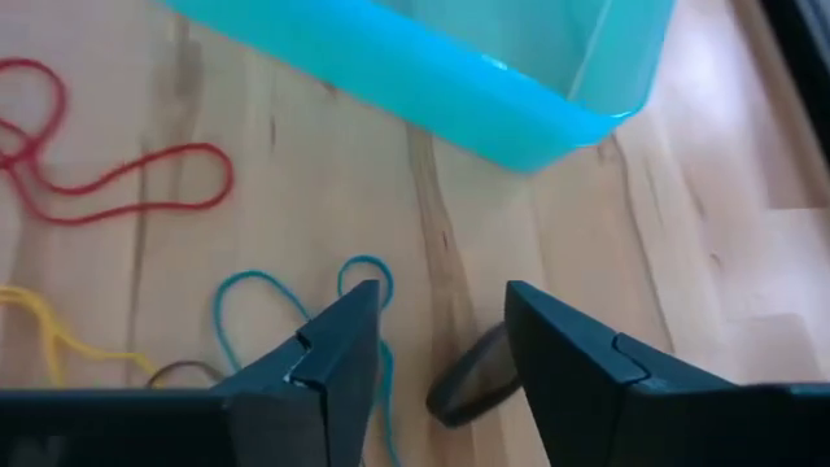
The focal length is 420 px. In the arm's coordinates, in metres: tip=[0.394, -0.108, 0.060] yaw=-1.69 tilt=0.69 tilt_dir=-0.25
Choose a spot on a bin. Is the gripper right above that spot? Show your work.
Bin: pixel (454, 65)
Spot straight below the gripper: (418, 330)
Offset right in the image ≈ 0.006 m
Offset up in the image ≈ 0.087 m
Image right, in the arm's axes = (cos(yaw), sin(yaw)) = (cos(-1.69), sin(-1.69)) = (-0.119, -0.993)
Image up, in the arm's axes = (-sin(yaw), cos(yaw)) = (0.993, -0.119)
Move = offset right × image right + offset up × image up = 0.006 × (-0.119, -0.993) + 0.087 × (0.993, -0.119) = (0.086, -0.016) m
Target = tip + move = (0.394, -0.108) + (0.086, -0.016) = (0.480, -0.124) m
Length of the move = √(0.086² + (-0.016)²) = 0.087 m
Lined up (within 0.02 m)? 0.087 ≥ 0.02, so no
